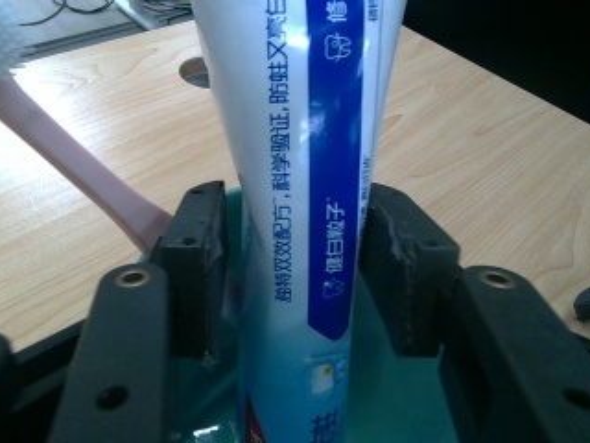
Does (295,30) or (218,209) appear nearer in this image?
(295,30)

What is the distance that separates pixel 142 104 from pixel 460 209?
238mm

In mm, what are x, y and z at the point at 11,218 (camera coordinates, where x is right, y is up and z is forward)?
(-156, 2, 208)

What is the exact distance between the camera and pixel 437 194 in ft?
0.933

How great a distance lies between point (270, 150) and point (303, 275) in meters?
0.025

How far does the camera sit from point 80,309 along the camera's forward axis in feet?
0.606

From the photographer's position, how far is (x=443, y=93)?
0.376m

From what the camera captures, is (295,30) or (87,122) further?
(87,122)

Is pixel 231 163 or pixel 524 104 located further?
pixel 524 104

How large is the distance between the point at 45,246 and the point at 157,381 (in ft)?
0.626

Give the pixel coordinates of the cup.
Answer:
(393,388)

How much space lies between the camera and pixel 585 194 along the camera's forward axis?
0.315m

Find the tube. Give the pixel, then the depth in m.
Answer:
[310, 185], 0.073 m

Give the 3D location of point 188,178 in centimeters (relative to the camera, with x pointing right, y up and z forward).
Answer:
(-6.8, 2.8, 25.2)

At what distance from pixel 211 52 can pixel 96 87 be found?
0.270m

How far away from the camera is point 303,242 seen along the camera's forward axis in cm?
7.6

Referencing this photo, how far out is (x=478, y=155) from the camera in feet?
1.059

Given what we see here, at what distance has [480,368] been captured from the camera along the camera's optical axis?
64mm

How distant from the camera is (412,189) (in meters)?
0.283

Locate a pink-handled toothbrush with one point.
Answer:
(80, 176)
